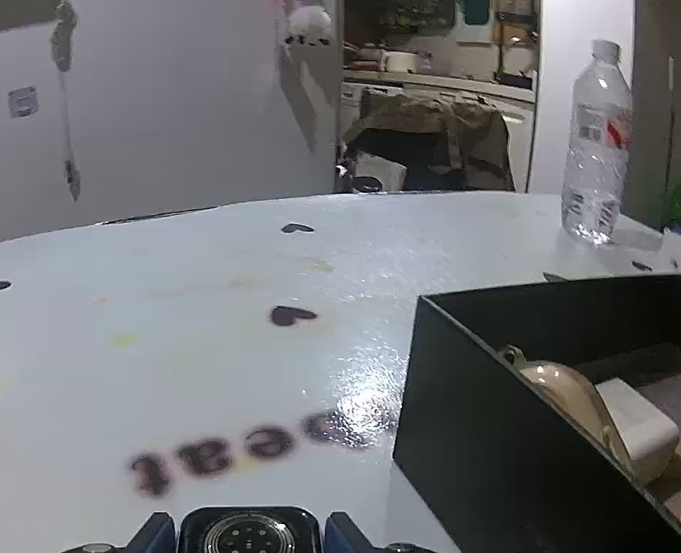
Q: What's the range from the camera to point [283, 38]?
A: 40.9 in
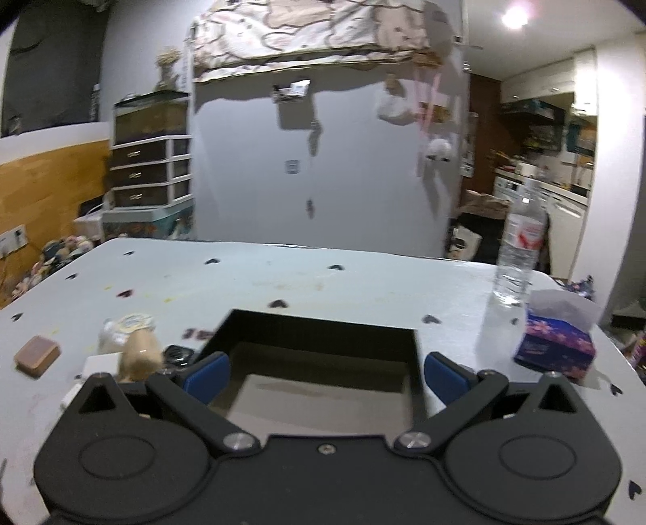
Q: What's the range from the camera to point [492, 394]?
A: 2.7 in
